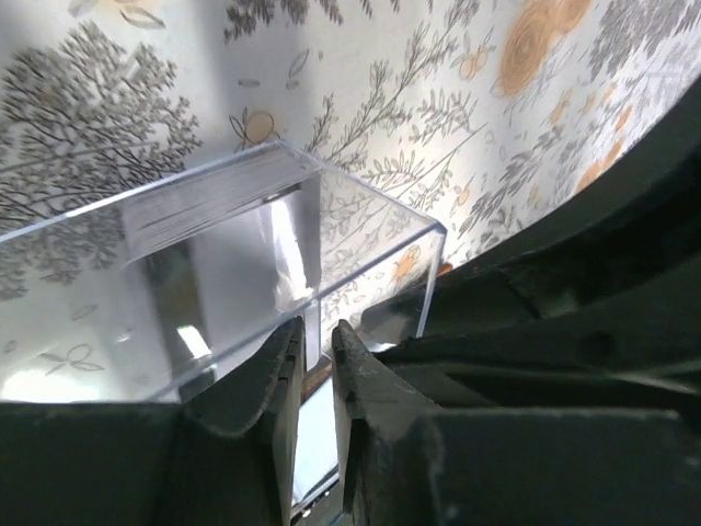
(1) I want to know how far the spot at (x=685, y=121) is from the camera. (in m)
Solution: 0.103
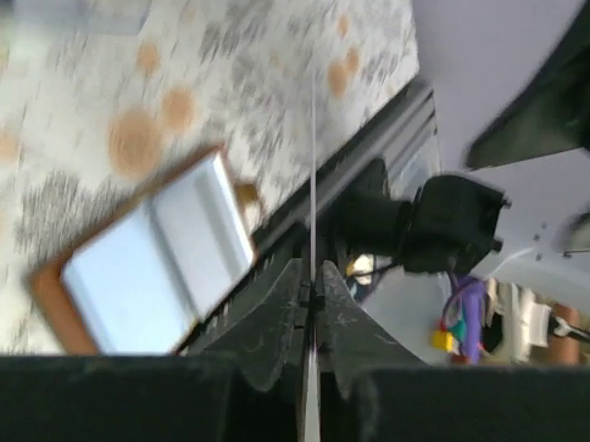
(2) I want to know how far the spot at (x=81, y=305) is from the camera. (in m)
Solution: 0.282
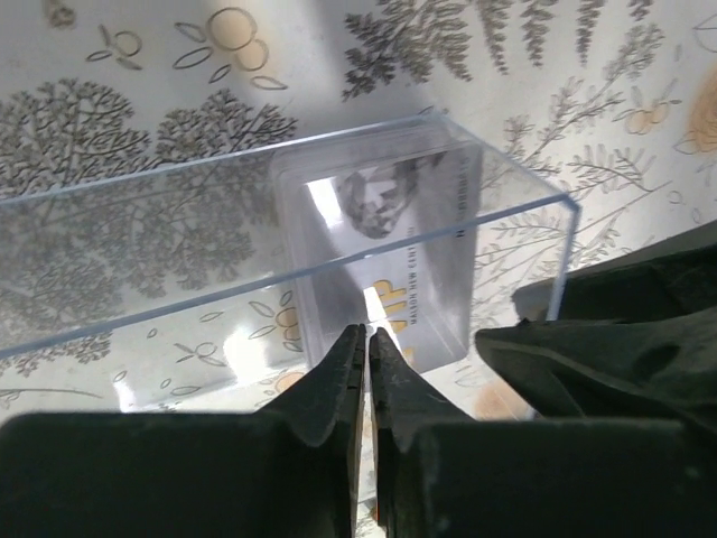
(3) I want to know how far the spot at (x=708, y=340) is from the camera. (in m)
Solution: 0.066
